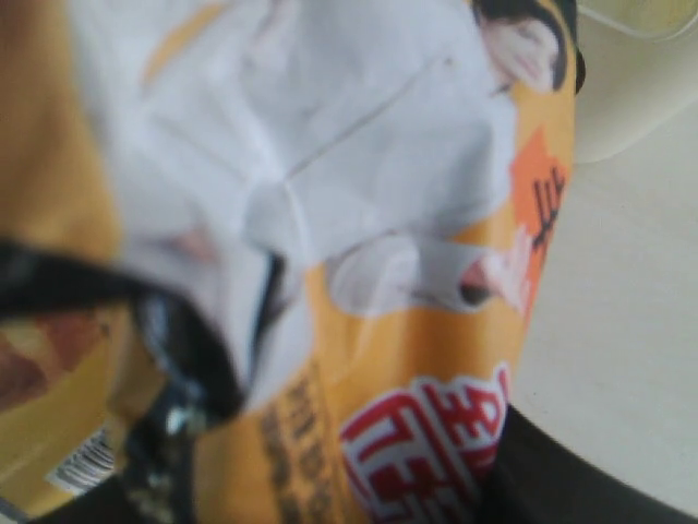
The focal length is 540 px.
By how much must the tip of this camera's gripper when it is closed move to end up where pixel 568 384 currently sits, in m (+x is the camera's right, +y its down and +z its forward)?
(0.101, 0.034, 0.126)

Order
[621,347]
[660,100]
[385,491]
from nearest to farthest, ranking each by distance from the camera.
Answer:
[385,491]
[660,100]
[621,347]

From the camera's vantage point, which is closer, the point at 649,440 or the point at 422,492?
the point at 422,492

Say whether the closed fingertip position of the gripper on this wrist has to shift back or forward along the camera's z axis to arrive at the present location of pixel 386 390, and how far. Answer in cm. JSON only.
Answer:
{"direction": "back", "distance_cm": 5.2}

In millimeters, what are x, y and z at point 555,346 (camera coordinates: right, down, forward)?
(97, 49, 253)

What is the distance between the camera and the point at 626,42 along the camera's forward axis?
0.21m

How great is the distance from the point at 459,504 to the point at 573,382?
0.21 m

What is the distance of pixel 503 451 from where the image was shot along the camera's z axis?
7.0cm

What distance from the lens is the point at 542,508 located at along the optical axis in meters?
0.06

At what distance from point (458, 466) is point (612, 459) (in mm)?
208

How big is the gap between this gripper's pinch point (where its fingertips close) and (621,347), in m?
0.19

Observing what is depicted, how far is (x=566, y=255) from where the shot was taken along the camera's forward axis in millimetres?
273

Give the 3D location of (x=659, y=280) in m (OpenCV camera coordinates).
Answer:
(0.158, 0.020, 0.276)

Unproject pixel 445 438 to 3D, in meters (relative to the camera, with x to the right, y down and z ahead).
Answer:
(0.012, 0.025, 0.068)

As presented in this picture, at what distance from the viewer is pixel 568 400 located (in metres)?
0.24

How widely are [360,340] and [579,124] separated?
0.23 metres

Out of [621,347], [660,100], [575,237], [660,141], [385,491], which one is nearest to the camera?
[385,491]

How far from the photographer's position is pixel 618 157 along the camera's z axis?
30.4 cm

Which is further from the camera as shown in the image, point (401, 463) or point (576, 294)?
point (576, 294)

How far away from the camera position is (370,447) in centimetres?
6.7

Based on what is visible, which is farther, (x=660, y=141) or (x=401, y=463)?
(x=660, y=141)

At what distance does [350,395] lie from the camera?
66 millimetres

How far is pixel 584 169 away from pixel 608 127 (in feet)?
0.15

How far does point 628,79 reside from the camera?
22.2cm

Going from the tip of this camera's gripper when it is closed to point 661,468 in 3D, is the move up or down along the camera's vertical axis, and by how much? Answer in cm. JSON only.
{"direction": "down", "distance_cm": 6.8}

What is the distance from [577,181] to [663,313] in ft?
0.26
